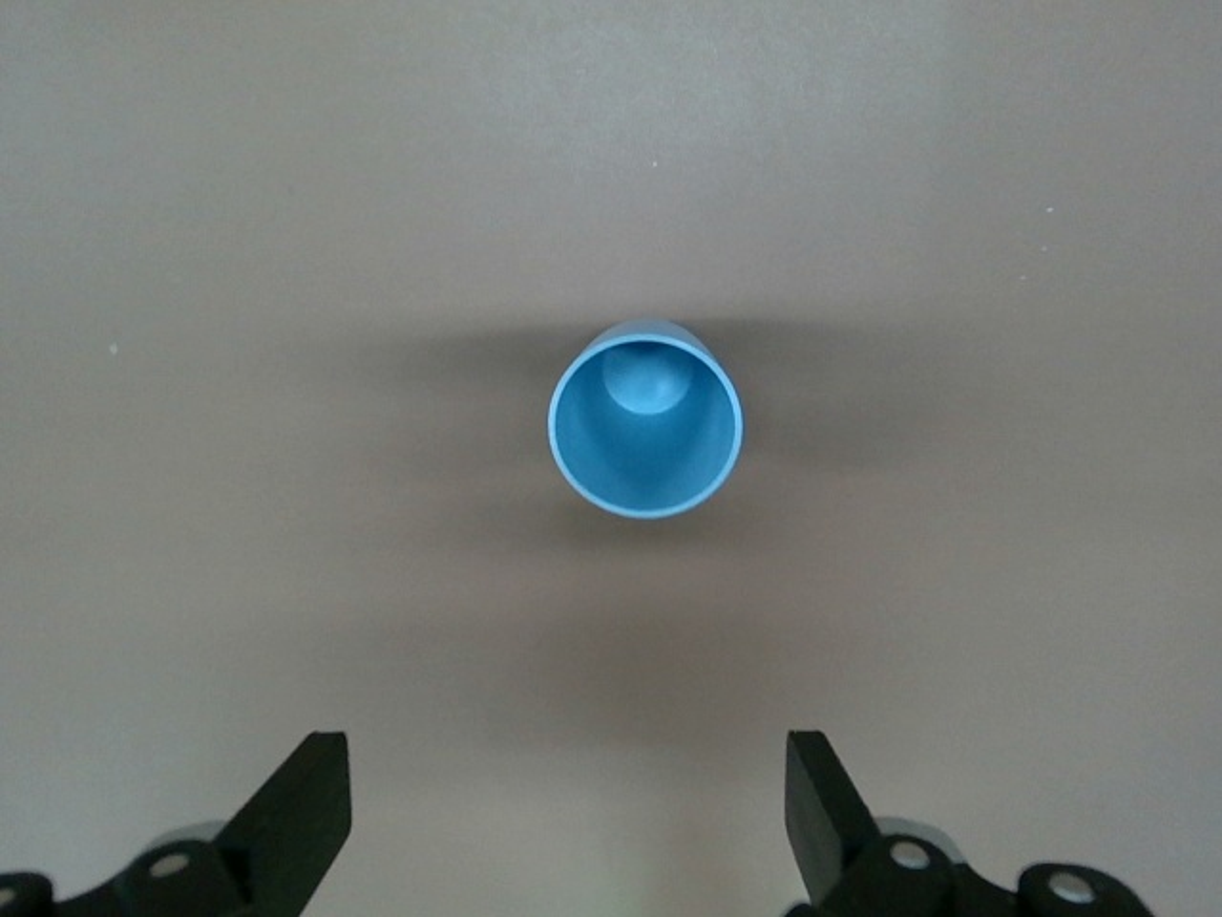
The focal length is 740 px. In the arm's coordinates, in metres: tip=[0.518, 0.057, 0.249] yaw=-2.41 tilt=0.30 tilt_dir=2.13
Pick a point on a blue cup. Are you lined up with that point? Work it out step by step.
Blue cup: pixel (646, 411)
Spot straight below the gripper: (619, 411)
Error right in the picture ≈ 0.014 m
Error up in the picture ≈ -0.003 m
Picture right, in the arm's axes = (cos(yaw), sin(yaw)) = (cos(-2.41), sin(-2.41)) = (-0.744, -0.668)
Picture up, in the arm's axes = (-sin(yaw), cos(yaw)) = (0.668, -0.744)
Move = error right × picture right + error up × picture up = 0.014 × (-0.744, -0.668) + (-0.003) × (0.668, -0.744) = (-0.012, -0.007) m
Target = tip + move = (0.518, 0.057) + (-0.012, -0.007) = (0.506, 0.050) m
Distance to move = √((-0.012)² + (-0.007)²) = 0.014 m
Lined up (within 0.02 m)? 0.014 < 0.02, so yes
